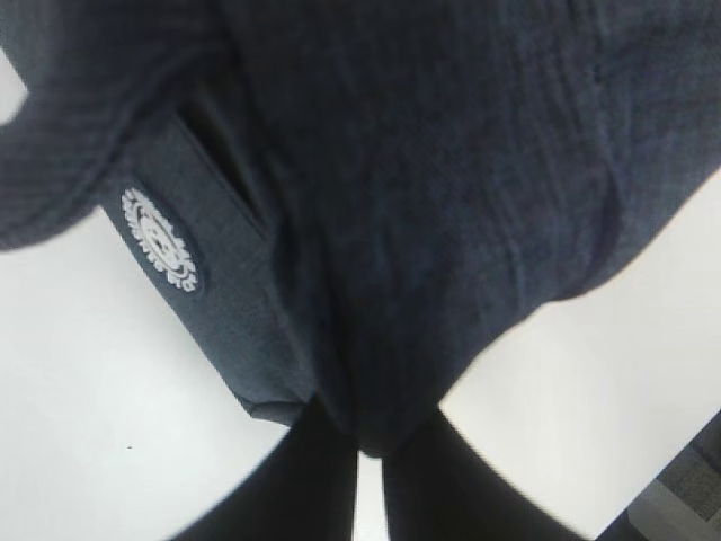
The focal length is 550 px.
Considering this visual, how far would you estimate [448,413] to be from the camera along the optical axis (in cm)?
26.8

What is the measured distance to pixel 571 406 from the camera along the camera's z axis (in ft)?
0.924

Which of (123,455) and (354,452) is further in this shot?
(123,455)

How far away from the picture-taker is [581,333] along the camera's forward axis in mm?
284

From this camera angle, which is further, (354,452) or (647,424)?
(647,424)

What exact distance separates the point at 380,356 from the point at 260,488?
3.0cm

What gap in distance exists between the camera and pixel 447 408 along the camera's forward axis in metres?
0.268

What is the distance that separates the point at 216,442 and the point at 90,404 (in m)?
0.055

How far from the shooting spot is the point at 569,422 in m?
0.281

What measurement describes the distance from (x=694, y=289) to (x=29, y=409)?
0.324 m

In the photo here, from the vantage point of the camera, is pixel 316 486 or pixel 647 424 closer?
pixel 316 486

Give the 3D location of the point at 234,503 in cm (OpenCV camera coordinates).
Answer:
(-1.6, 3.1, 6.9)

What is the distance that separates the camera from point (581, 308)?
284 millimetres

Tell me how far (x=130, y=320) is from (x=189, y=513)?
88 millimetres

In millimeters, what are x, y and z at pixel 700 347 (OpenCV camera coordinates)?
(180, 51, 298)

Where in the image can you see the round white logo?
[161,239]

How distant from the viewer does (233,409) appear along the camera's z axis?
24.7 centimetres

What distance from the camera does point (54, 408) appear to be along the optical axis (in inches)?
9.11
